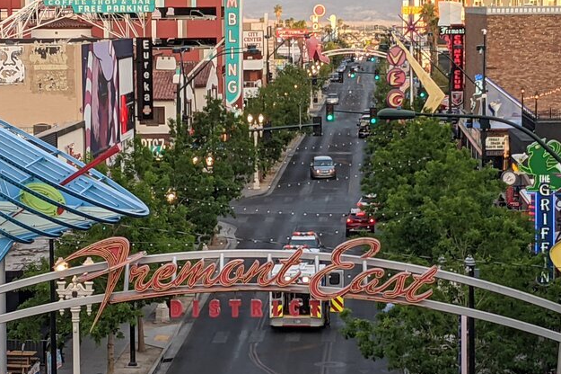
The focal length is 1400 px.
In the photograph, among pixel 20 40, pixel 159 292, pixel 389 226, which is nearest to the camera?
pixel 159 292

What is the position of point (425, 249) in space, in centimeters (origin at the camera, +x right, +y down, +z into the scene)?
(464, 199, 4461)

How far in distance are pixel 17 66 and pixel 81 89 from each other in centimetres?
318

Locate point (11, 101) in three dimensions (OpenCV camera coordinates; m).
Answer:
(-12.76, -4.06, 66.39)

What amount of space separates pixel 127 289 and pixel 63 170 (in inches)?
150

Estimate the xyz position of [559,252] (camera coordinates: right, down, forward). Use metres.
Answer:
(6.25, 1.46, 31.25)

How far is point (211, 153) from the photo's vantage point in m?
70.2

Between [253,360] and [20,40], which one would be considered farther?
[20,40]

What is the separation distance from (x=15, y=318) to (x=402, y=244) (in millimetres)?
16478

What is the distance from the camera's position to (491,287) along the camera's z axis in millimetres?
29969

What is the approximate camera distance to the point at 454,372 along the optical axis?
35677mm

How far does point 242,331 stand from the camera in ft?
172

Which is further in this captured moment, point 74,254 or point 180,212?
point 180,212

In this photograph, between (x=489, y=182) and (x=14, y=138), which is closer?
(x=14, y=138)

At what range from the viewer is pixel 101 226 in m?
43.8

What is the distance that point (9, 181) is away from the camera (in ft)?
110

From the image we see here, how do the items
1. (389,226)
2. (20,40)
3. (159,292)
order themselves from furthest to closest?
(20,40) > (389,226) > (159,292)

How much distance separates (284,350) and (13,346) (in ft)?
32.8

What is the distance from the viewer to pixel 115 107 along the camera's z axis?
73722 millimetres

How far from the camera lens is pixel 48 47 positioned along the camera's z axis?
6606 cm

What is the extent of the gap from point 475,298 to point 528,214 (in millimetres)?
11047

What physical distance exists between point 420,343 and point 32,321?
1247 centimetres

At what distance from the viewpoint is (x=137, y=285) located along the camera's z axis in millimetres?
31338
